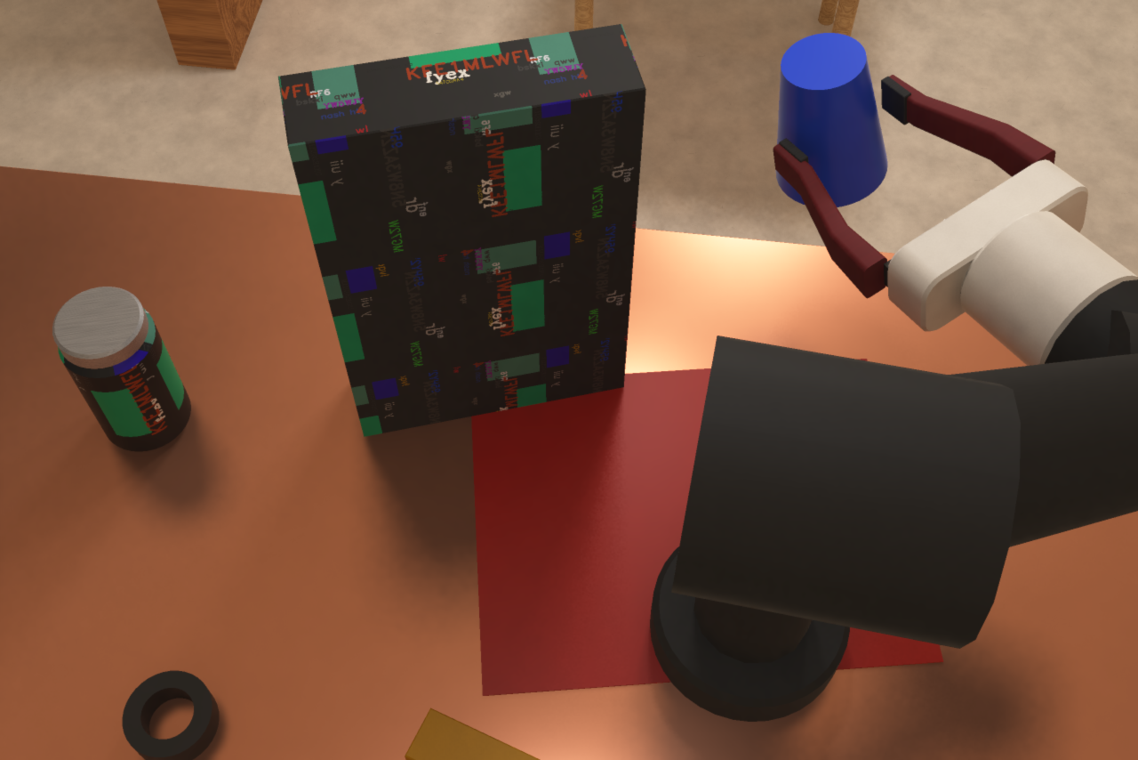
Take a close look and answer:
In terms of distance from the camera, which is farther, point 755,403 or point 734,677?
point 734,677

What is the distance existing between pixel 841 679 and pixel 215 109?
167.6 centimetres

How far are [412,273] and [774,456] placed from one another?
390 mm

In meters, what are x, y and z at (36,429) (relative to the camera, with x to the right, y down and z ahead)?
(-0.381, 0.035, 0.890)

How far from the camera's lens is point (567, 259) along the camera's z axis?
0.770 meters

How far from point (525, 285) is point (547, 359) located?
0.291ft

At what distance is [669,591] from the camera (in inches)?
30.87

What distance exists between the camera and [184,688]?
76.6 cm

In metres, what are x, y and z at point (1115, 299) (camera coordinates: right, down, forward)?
(0.283, -0.042, 0.642)

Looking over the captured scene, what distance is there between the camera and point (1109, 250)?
1961 mm

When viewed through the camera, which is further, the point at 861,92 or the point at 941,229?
the point at 861,92

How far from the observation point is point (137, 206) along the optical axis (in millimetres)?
1006

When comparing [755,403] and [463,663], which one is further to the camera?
[463,663]

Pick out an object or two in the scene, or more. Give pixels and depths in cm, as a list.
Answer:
- jar (122, 367): 79.7 cm

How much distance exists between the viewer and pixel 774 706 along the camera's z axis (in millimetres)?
748

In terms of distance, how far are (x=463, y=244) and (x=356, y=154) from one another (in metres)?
0.102

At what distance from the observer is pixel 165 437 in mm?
871

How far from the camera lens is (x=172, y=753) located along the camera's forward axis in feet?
2.440
